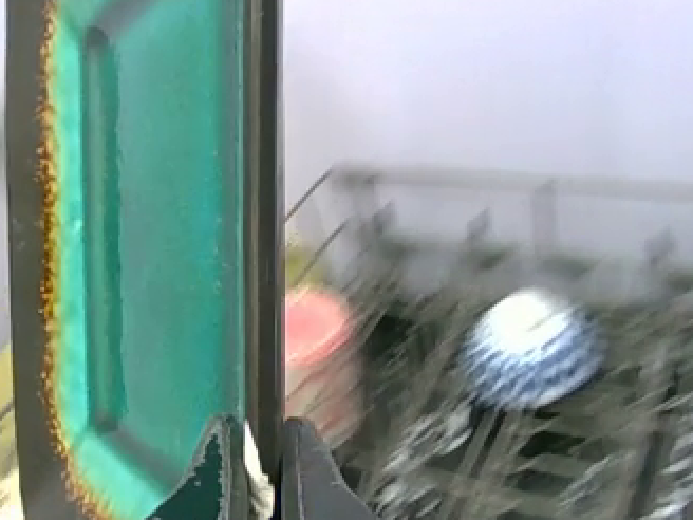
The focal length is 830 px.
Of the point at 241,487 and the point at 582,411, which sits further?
the point at 582,411

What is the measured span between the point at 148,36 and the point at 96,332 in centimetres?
9.0

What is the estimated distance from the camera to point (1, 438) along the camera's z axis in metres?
0.856

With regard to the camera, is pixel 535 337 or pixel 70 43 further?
pixel 535 337

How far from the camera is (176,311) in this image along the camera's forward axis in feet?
0.584

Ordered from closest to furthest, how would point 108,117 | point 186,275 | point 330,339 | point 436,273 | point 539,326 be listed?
point 186,275, point 108,117, point 330,339, point 539,326, point 436,273

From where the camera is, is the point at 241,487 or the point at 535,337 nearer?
the point at 241,487

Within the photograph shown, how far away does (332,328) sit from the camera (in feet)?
2.192

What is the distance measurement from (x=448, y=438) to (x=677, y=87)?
1.154 ft

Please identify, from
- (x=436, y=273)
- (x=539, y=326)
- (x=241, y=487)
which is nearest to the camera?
(x=241, y=487)

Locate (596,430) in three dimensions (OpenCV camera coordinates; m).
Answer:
(0.216, 0.148, 0.728)

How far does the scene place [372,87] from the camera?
800 millimetres

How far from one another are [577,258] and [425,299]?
0.169 metres

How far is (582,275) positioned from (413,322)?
17.9 centimetres

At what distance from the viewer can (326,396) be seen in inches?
26.66

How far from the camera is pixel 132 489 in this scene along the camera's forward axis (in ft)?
0.674

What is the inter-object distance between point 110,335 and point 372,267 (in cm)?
70.6

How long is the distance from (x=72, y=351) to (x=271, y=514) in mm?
169

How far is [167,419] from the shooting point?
18.9cm

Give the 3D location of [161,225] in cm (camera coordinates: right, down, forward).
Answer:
(-4.1, -0.8, 18.3)

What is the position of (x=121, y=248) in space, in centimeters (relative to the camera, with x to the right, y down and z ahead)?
(-5.9, -0.3, 21.2)

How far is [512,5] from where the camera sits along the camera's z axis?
0.712 meters

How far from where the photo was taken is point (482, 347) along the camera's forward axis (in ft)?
2.397
